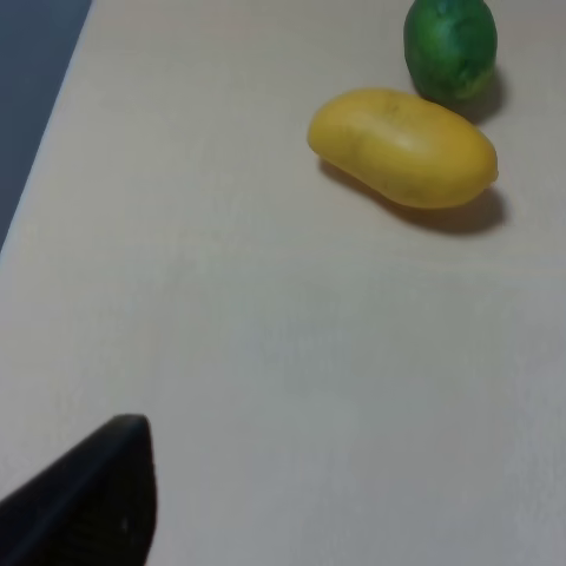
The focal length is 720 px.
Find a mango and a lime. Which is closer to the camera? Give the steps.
Mango: at (405, 146), depth ≈ 37.8 cm
Lime: at (448, 48), depth ≈ 45.7 cm
Compare the depths: 37.8 < 45.7
Closer: mango
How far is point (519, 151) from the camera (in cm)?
45.8
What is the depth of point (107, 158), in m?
0.434
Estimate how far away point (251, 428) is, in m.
0.333
